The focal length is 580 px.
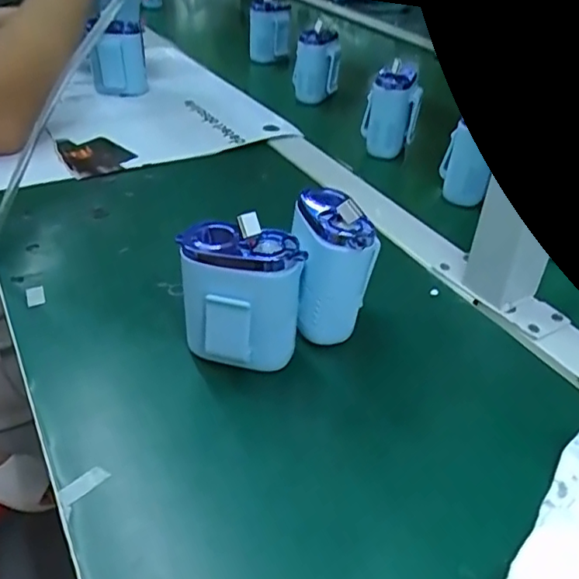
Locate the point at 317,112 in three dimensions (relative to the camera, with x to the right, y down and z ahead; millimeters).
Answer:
(38, -241, 789)

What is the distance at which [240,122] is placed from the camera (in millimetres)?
770

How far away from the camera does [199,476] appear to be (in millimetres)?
300

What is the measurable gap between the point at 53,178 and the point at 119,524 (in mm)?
384

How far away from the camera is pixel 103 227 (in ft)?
1.643

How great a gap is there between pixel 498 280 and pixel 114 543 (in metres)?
0.287

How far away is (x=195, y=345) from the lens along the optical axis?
0.355m

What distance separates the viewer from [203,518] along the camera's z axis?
0.929 ft

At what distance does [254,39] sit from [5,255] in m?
0.548

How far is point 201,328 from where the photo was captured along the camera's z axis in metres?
0.339

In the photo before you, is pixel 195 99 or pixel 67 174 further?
pixel 195 99

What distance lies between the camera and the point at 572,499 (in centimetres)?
28.7

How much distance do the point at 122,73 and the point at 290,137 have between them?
23.9 centimetres

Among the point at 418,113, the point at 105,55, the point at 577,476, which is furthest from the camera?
the point at 105,55

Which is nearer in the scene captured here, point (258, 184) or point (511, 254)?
point (511, 254)

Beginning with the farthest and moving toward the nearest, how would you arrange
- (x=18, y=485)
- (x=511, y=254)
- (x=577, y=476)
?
(x=18, y=485) → (x=511, y=254) → (x=577, y=476)

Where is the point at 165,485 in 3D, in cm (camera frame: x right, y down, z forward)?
(-6.2, 9.9, 29.2)

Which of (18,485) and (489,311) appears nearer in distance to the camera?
(489,311)

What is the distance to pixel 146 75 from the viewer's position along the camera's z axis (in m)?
0.737

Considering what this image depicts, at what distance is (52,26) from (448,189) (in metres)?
0.434

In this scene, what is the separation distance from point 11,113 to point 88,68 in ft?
0.357

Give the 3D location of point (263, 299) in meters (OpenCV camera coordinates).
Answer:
(-0.014, 0.005, 0.318)

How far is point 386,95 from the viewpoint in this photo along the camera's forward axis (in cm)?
58.9
